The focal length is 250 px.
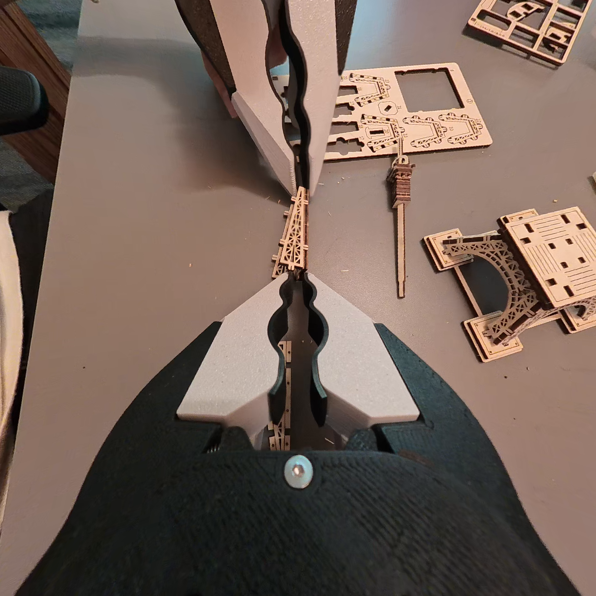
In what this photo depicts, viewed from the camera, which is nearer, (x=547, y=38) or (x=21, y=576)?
(x=21, y=576)

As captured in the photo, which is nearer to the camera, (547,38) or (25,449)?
(25,449)

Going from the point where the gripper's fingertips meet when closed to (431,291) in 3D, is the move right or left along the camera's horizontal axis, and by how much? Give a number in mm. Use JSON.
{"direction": "right", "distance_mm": 85}

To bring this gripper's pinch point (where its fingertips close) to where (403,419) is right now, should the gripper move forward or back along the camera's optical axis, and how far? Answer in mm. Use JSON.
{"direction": "back", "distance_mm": 89}

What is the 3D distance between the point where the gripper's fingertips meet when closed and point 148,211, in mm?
112

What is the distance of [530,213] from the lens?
17.0 centimetres

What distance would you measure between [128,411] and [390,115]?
9.71 inches

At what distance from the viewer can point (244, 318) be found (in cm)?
9.7

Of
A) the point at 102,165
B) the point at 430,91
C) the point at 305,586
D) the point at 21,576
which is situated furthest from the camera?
the point at 430,91

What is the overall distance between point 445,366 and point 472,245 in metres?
0.072

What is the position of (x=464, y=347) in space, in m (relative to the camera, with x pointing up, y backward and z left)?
(-0.029, -0.149, -0.099)

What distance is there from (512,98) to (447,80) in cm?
5.5

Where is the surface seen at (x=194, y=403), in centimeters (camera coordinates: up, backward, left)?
(-2.8, -6.6, 2.7)

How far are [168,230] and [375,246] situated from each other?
0.138m

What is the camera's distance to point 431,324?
0.500 ft

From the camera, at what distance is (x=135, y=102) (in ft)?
0.645

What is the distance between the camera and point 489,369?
0.477ft

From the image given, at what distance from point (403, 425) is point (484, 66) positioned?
31.4cm

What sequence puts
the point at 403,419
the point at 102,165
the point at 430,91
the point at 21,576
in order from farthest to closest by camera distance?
the point at 430,91 > the point at 102,165 > the point at 21,576 > the point at 403,419

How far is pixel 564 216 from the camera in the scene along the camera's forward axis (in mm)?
134

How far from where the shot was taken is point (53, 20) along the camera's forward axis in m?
1.274

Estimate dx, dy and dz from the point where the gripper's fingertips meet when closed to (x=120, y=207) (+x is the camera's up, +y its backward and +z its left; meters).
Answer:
(0.047, -0.017, 0.121)

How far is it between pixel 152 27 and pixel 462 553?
1.209ft

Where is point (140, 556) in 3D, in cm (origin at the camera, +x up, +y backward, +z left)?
(-4.1, -4.0, 2.5)

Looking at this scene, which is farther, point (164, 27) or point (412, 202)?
point (164, 27)

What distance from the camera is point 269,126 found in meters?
0.139

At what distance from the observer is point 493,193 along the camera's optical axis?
18.1 cm
